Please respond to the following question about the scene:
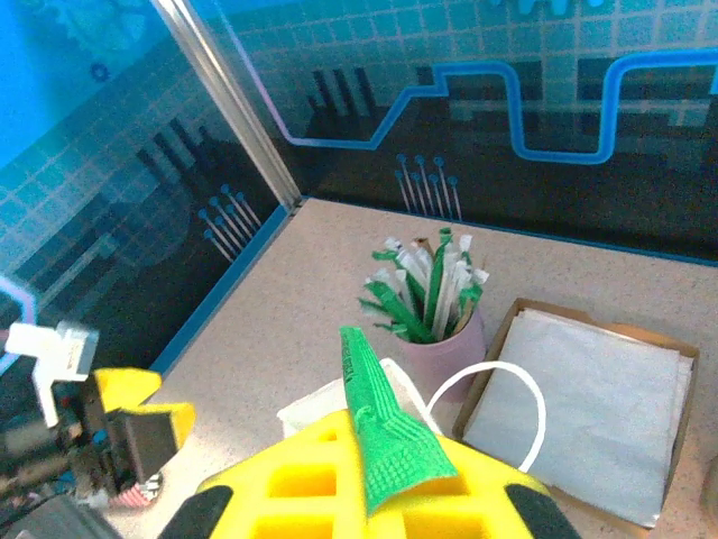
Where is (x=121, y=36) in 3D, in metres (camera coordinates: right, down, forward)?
(-0.385, -0.382, 0.700)

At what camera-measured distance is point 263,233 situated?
39.98 inches

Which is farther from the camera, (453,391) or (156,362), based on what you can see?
(156,362)

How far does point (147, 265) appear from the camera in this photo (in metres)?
0.814

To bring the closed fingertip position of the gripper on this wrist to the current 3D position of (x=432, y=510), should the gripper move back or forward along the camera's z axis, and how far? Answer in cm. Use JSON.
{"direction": "back", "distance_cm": 3.5}

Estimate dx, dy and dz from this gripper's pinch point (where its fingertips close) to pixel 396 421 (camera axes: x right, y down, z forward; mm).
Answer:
(5, -8, -13)

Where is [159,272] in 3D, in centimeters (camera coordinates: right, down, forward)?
(-38.4, -0.3, 83.6)

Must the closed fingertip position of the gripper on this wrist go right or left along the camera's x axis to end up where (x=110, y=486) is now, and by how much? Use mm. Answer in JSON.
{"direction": "left", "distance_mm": 199}

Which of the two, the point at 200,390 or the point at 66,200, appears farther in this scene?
the point at 200,390

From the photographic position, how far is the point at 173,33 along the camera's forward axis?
0.761 meters

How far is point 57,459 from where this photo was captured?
345mm

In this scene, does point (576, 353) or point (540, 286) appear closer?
point (576, 353)

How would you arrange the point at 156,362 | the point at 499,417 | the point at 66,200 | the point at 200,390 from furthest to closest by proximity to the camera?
the point at 156,362 → the point at 200,390 → the point at 66,200 → the point at 499,417

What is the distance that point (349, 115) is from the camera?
2.509 ft

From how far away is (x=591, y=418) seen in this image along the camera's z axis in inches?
19.84

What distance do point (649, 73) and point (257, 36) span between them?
0.580 m

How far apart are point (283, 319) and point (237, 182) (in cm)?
33.5

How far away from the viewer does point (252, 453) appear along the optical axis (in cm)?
65.9

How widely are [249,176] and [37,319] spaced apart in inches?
18.95

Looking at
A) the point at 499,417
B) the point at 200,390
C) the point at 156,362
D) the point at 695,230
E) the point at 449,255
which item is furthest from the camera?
the point at 156,362

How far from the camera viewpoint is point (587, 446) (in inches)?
19.14

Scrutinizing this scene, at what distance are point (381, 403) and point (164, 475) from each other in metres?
0.737

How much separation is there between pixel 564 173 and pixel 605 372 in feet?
0.940

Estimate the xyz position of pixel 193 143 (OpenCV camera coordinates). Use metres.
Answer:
(-0.321, -0.251, 0.840)

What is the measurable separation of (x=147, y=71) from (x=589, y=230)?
780 mm

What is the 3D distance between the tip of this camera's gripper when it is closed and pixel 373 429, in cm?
1.5

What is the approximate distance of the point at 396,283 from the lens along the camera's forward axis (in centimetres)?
51.7
